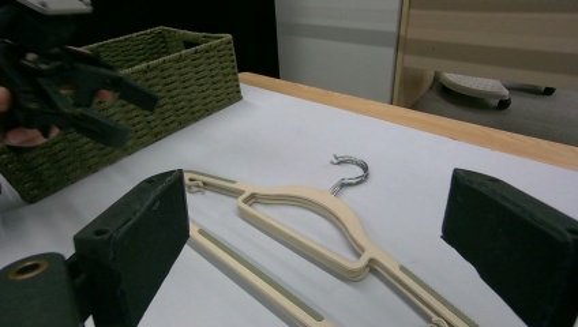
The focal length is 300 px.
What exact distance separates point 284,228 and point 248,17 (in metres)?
1.395

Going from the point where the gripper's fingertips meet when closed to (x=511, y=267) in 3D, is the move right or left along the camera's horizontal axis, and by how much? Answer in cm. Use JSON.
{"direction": "right", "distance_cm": 4.7}

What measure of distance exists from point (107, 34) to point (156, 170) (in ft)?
2.842

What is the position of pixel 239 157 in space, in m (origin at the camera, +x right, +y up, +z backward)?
(-0.069, 0.010, -0.424)

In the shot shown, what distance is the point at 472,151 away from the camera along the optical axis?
37.9cm

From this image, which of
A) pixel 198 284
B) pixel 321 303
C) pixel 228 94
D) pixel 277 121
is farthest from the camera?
pixel 228 94

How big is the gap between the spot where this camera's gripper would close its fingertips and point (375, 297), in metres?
0.174

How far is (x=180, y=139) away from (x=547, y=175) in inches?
19.41

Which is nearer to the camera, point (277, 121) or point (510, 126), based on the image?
point (277, 121)

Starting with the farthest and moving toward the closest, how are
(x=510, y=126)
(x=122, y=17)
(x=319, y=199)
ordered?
(x=510, y=126) > (x=122, y=17) > (x=319, y=199)

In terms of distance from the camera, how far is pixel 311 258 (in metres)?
0.276

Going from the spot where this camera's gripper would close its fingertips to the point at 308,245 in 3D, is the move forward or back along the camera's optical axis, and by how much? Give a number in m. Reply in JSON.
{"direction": "forward", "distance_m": 0.168}

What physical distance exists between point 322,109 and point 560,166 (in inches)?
13.14

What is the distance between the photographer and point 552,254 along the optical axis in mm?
64

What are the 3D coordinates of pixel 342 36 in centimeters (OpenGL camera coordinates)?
(28.9, 67.4, -154.9)

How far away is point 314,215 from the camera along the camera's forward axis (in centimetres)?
31.9

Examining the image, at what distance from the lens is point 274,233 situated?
0.996 feet

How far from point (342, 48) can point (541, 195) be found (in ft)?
4.700

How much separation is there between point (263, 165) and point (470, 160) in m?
0.264

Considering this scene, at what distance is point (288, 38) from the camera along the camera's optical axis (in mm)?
1751

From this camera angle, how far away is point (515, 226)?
72mm

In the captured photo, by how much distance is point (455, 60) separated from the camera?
4.302ft

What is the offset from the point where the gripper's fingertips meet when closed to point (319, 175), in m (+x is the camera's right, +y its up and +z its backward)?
(0.031, -0.005, -0.262)

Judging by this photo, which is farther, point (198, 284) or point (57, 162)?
point (57, 162)

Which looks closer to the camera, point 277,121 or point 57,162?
point 57,162

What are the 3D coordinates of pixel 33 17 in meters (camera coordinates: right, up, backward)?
(-0.215, 0.125, -0.249)

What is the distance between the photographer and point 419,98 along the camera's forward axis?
6.032ft
